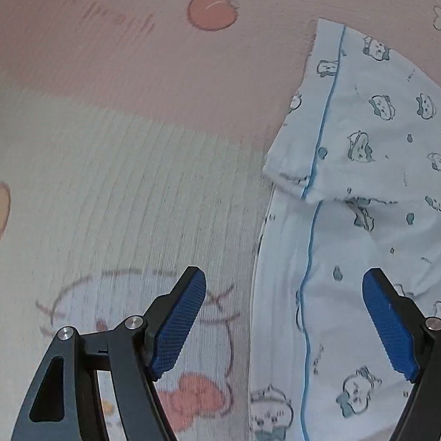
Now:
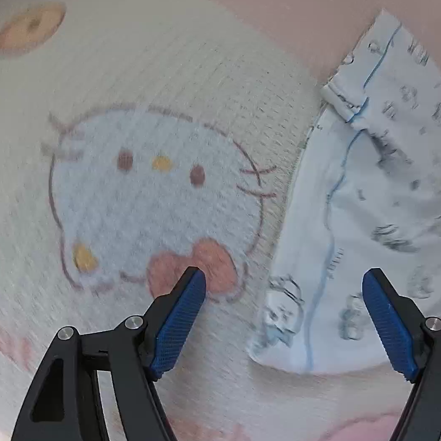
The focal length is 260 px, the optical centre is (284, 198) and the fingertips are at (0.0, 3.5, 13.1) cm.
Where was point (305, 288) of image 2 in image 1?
[289, 390]
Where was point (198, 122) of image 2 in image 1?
[147, 272]
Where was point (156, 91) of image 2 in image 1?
[102, 254]
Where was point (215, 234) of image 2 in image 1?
[193, 367]
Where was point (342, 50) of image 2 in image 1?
[286, 94]
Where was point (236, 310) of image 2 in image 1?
[229, 422]
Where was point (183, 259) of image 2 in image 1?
[174, 393]
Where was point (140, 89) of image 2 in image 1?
[90, 257]
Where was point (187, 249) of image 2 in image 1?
[174, 384]
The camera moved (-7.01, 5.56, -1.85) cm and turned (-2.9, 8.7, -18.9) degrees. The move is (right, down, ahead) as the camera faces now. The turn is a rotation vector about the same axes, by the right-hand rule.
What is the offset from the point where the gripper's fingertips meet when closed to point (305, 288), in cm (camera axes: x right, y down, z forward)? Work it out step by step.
Match in image 1: (289, 390)
Lens distortion: too large to triangulate
Depth by eye ≈ 16.6 cm
Right of the camera ≈ 1.4 cm
Down from the camera ≈ 6.0 cm
From the fingertips = (right, down, depth) - fingertips = (1.4, 6.0, 16.6) - (0.0, 3.5, 13.1) = (1.4, 2.5, 3.5) cm
Between the fingers? no
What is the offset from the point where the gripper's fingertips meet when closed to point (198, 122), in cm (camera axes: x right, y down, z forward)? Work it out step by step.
Match in image 1: (147, 272)
Lens distortion: too large to triangulate
Depth by eye ≈ 15.8 cm
Right of the camera ≈ -5.6 cm
Down from the camera ≈ -4.9 cm
From the fingertips = (right, down, depth) - fingertips = (-5.6, -4.9, 15.8) - (0.0, 3.5, 13.1) = (-5.6, -8.4, 2.7) cm
Between the fingers? no
